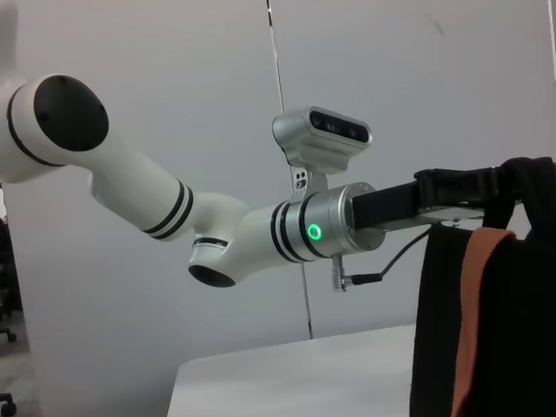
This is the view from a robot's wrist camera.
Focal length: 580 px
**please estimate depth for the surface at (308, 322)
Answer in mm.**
875 mm

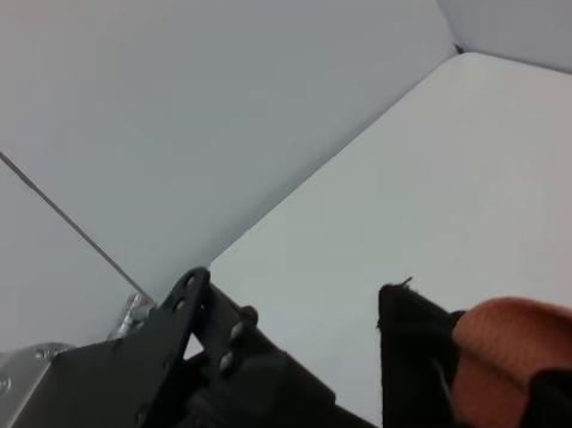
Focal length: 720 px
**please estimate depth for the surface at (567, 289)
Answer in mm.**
461 mm

